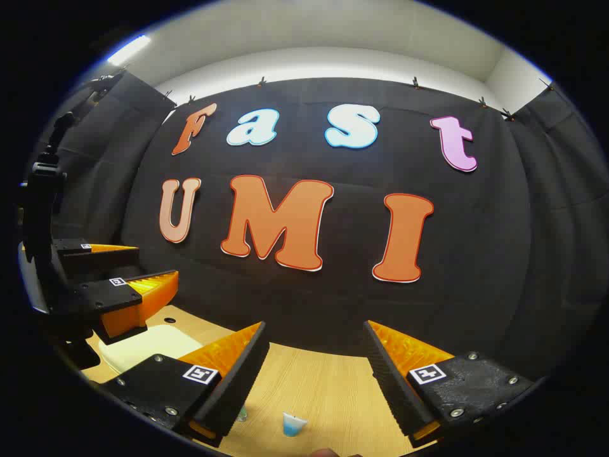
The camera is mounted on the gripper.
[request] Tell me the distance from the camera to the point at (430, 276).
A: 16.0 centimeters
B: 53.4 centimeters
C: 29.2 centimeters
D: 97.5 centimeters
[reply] B
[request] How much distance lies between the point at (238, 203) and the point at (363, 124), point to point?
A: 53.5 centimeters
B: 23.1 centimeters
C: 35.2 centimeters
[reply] A
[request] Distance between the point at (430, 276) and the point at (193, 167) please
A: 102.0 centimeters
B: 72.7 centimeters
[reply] A
